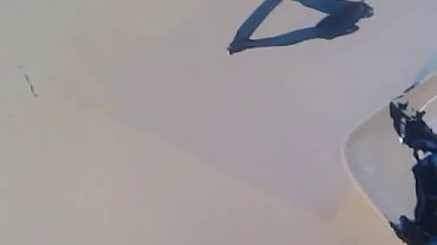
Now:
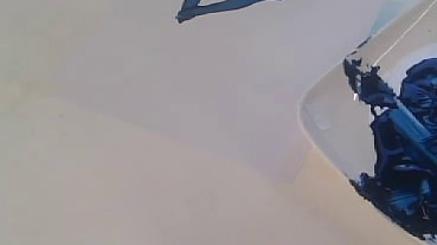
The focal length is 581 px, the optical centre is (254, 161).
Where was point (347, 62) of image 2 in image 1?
[393, 105]
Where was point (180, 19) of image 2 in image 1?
[231, 51]
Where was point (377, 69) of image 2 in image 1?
[422, 114]
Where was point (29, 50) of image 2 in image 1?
[86, 70]
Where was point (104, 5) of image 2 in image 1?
[160, 32]
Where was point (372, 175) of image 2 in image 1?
[412, 219]
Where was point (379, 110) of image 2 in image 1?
[422, 154]
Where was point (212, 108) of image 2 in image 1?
[257, 139]
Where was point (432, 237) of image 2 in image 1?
out of view
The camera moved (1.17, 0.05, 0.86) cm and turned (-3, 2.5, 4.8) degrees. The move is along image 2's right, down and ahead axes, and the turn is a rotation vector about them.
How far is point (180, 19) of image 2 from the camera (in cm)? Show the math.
Same point in image 1: (231, 51)
Lens distortion: small
Corrected for the turn = (231, 51) rotated by (3, -2.5, -4.8) degrees = (195, 22)
Shift in x = 195 - 180 = 15 px
Pixels from centre = 195 - 254 = -59 px
Depth = (focal length · move right - pixels from centre · move ahead) / shift = (581 · 1.17 - (-59) · 0.86) / 15 = (679.77 - (-50.74)) / 15 = 730.51 / 15 = 48.7 cm
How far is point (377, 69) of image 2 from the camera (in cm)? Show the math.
Same point in image 1: (422, 114)
Lens distortion: small
Corrected for the turn = (422, 114) rotated by (3, -2.5, -4.8) degrees = (390, 71)
Shift in x = 390 - 377 = 13 px
Pixels from centre = 390 - 254 = 136 px
Depth = (focal length · move right - pixels from centre · move ahead) / shift = (581 · 1.17 - 136 · 0.86) / 13 = (679.77 - 116.96) / 13 = 562.81 / 13 = 43.3 cm
